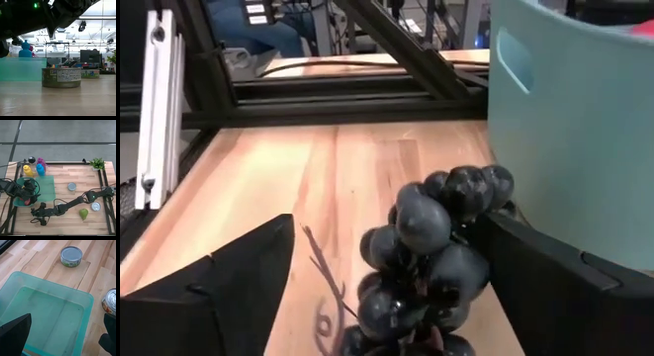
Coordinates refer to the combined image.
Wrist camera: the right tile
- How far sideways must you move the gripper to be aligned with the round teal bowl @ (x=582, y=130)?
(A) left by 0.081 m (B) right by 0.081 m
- (B) right by 0.081 m
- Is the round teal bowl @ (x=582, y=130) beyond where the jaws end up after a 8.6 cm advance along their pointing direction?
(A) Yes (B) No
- (B) No
